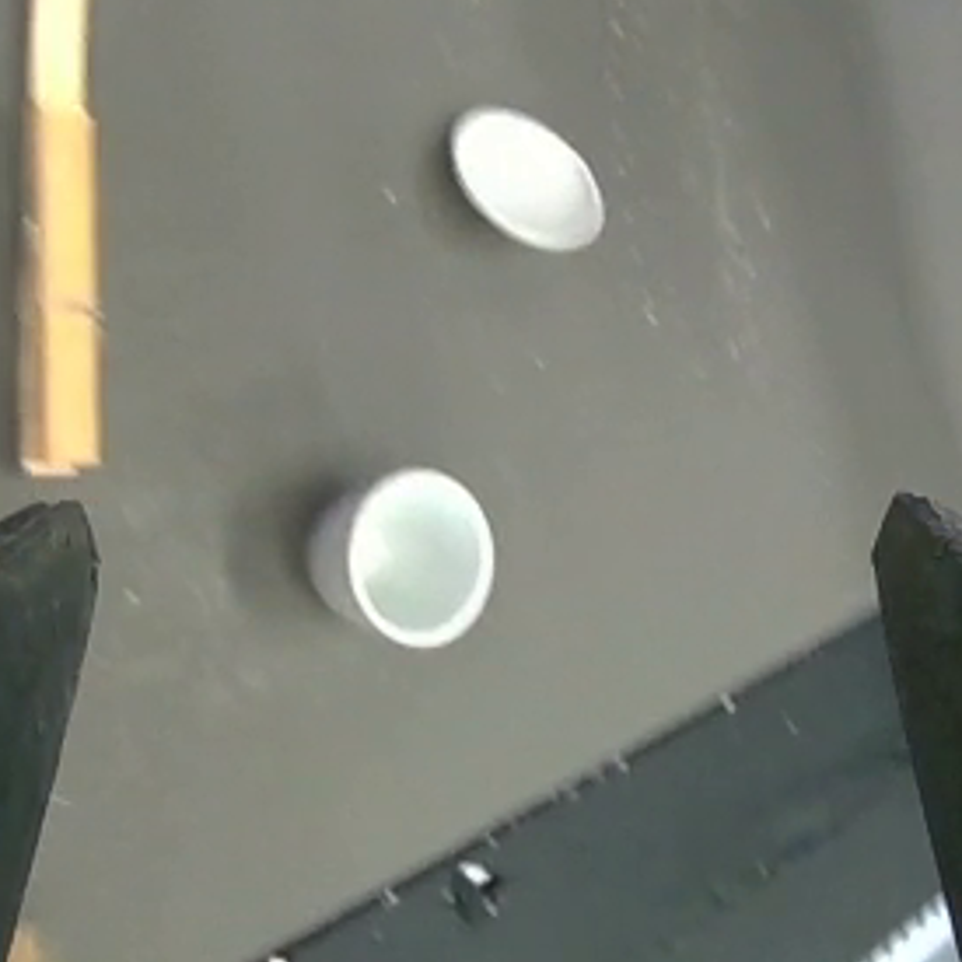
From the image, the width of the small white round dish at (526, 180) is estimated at 56 mm.
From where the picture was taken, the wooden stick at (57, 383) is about 326 mm away.
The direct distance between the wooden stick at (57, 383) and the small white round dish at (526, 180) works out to 170 mm.
